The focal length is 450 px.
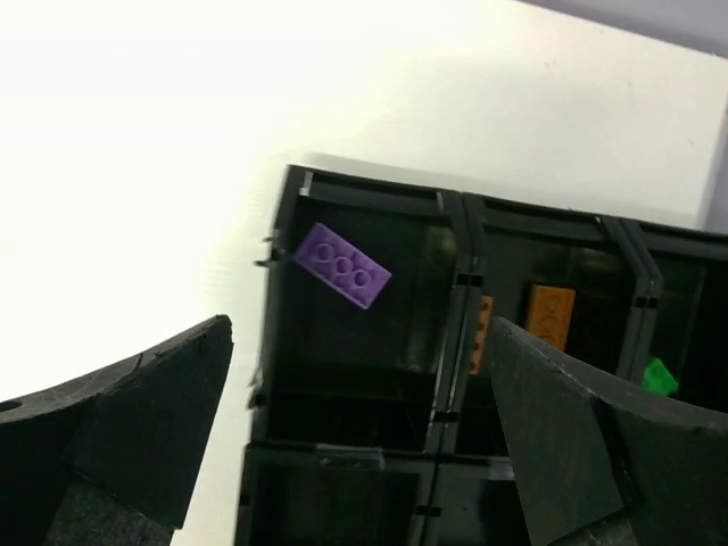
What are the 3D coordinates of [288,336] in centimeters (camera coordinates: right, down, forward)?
(-6.4, 5.0, 34.1)

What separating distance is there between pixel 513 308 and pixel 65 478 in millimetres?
332

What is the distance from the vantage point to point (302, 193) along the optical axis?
0.955ft

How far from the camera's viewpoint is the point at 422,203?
30.4 cm

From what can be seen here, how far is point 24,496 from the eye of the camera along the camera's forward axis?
63mm

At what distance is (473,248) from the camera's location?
277 mm

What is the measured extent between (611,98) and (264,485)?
0.380m

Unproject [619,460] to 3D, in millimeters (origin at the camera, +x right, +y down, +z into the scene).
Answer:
(38, 29, 68)

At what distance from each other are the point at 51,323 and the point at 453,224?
0.972 feet

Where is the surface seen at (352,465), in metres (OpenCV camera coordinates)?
(-0.013, 0.121, 0.275)

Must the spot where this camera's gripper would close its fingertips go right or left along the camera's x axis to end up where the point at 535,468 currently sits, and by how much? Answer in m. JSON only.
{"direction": "right", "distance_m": 0.043}

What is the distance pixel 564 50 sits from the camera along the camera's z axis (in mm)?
341

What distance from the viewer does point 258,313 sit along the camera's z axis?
0.340 metres

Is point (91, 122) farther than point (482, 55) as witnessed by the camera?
No

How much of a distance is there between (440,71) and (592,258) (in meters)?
0.180

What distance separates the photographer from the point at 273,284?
264mm

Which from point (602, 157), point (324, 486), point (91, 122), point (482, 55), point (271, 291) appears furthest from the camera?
point (602, 157)

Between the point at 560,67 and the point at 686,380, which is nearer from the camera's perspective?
the point at 560,67

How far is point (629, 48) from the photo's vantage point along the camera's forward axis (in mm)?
347

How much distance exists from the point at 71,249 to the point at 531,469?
33.6cm

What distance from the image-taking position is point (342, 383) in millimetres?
352

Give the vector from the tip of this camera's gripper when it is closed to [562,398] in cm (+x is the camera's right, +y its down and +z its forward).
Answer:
(4.3, 0.7, -6.0)

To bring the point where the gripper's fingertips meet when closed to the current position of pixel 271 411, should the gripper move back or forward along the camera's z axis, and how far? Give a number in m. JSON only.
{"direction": "forward", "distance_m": 0.139}

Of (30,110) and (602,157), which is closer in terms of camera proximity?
(30,110)

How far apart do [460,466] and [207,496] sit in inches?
8.21

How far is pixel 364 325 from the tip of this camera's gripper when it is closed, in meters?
0.201

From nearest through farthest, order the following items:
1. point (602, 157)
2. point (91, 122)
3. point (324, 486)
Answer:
point (324, 486) → point (91, 122) → point (602, 157)
